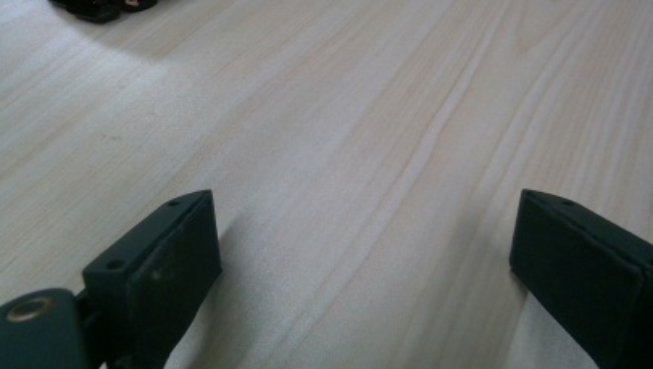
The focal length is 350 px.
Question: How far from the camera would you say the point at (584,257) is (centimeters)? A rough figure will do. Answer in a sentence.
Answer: Along the camera's viewing axis, the point at (584,257) is 6 centimeters out.

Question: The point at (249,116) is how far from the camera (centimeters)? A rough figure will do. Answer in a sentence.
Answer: The range from the camera to the point at (249,116) is 13 centimeters.

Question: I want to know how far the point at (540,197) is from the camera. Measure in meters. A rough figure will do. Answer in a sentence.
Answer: Looking through the camera, the point at (540,197) is about 0.08 meters away.

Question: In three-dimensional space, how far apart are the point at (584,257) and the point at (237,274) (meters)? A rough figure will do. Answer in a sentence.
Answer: Between the point at (584,257) and the point at (237,274), the distance is 0.08 meters.

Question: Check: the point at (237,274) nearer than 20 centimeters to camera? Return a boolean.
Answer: True

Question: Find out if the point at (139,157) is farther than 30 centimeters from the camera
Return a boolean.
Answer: False

